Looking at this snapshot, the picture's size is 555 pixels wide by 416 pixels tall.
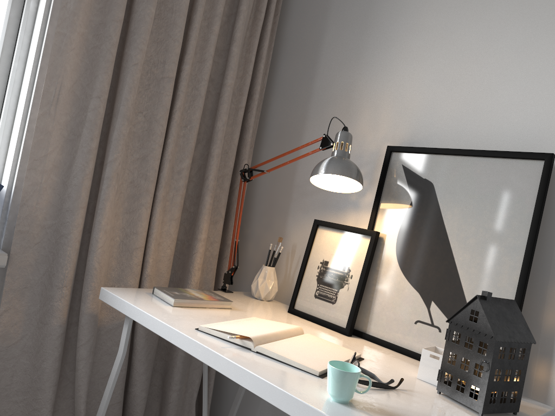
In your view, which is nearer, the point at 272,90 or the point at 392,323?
the point at 392,323

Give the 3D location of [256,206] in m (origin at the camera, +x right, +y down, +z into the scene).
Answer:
(-0.09, 0.00, 2.04)

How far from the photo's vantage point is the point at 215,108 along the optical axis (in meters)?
1.92

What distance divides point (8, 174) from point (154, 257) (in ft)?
1.77

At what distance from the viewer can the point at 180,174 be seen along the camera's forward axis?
5.89 ft

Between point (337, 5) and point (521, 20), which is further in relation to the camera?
point (337, 5)

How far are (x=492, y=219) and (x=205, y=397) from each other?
103cm

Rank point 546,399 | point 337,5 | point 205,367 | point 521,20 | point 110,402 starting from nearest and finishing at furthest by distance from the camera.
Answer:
1. point 546,399
2. point 521,20
3. point 205,367
4. point 110,402
5. point 337,5

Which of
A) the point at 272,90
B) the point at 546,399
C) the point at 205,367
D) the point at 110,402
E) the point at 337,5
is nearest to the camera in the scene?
the point at 546,399

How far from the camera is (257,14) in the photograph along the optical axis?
6.49ft

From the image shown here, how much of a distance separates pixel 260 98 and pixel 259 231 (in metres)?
0.56

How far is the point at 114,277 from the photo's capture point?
166cm

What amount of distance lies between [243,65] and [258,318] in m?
1.08

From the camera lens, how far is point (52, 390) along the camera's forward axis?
5.05 feet

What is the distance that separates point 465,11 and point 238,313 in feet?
3.87

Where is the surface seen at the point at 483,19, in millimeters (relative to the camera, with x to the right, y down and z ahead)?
(626, -567, 1459)

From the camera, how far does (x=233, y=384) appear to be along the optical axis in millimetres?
1970

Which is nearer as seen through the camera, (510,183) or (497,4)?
(510,183)

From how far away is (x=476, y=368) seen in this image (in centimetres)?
113

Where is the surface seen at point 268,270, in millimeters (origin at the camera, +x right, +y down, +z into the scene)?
(-33, 237, 1776)

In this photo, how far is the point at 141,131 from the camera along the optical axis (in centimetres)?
168

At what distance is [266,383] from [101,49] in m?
1.17

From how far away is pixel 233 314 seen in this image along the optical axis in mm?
1455
